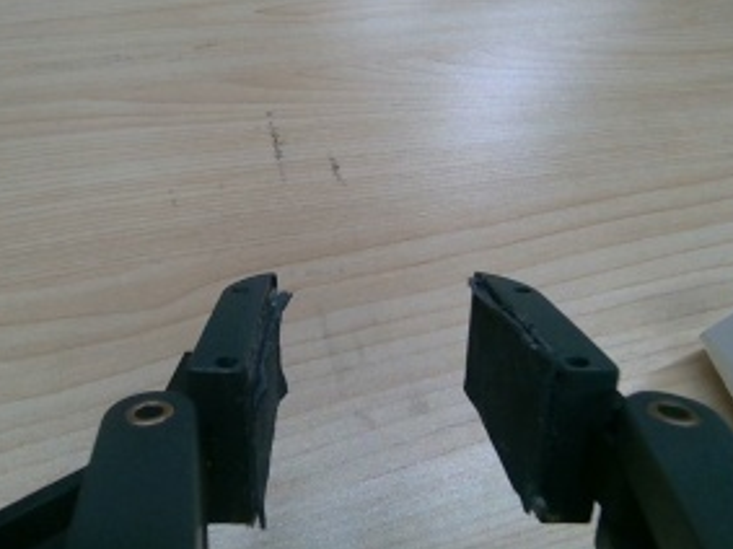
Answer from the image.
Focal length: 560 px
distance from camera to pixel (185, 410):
6.8 centimetres
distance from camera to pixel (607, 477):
7.6 centimetres
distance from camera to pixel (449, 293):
19.2 centimetres
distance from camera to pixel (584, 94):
26.7 centimetres
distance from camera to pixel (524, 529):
14.9 centimetres
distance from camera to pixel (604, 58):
28.7 centimetres
